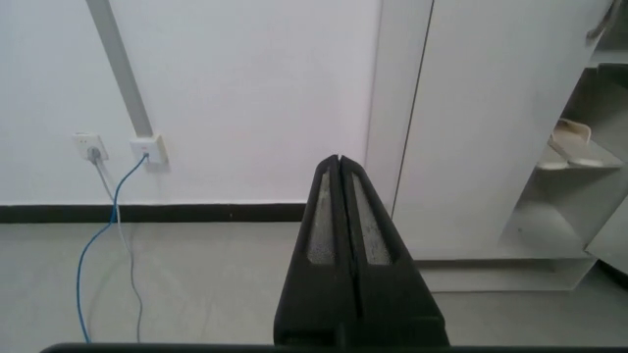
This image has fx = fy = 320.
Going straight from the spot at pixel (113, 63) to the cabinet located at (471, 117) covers 26 inches.
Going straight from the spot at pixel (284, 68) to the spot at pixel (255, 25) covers 4 inches.
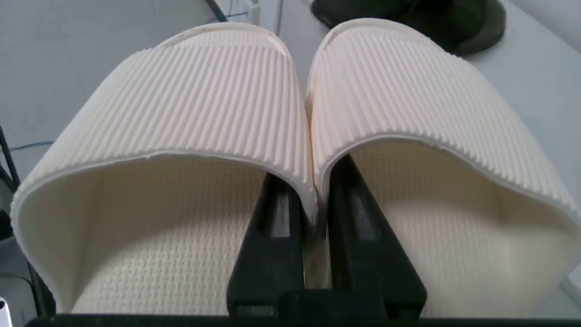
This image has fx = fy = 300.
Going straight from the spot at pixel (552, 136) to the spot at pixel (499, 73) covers 4 inches.
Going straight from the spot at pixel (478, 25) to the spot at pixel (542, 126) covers 6 inches.
